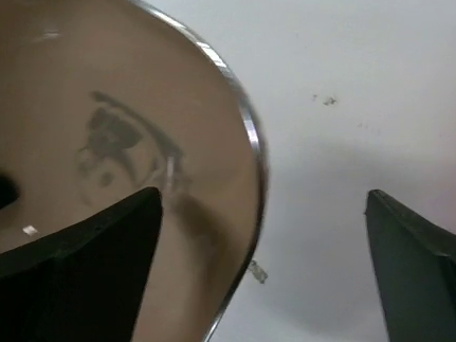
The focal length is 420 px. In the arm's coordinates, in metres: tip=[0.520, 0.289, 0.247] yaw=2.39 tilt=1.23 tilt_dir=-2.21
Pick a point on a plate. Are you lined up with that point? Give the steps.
Plate: pixel (90, 138)
Spot straight below the gripper: (261, 198)
Offset right in the picture ≈ -0.075 m
Offset up in the picture ≈ 0.029 m
Picture right, in the arm's axes = (cos(yaw), sin(yaw)) = (cos(2.39), sin(2.39)) = (-0.731, 0.683)
Picture up, in the arm's axes = (-sin(yaw), cos(yaw)) = (-0.683, -0.731)
Move = offset right * picture right + offset up * picture up = -0.075 * (-0.731, 0.683) + 0.029 * (-0.683, -0.731) = (0.035, -0.072) m
Target = tip + move = (0.520, 0.289) + (0.035, -0.072) = (0.555, 0.217) m
Length of the move = sqrt(0.035^2 + (-0.072)^2) = 0.080 m
Lined up (within 0.02 m)? 0.080 >= 0.02, so no
